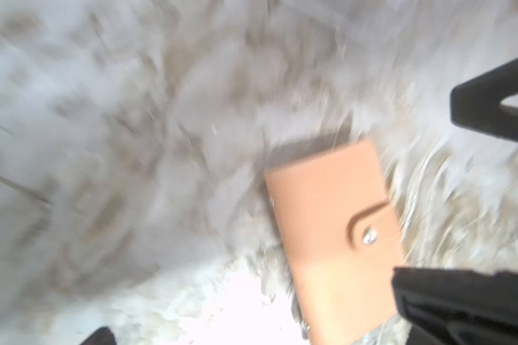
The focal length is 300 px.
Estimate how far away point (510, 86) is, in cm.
9.6
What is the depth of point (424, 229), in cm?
22.2
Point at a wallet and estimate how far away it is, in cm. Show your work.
Position in the image: (334, 212)
Edge pixels: (319, 154), (367, 332)
Size in the image = √((367 − 319)² + (332 − 154)²) = 184 px
Actual size ≈ 10.0 cm
Depth = focal length × actual size ÷ size in the image = 300 × 10.0 ÷ 184 = 16.3 cm
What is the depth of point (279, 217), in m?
0.168
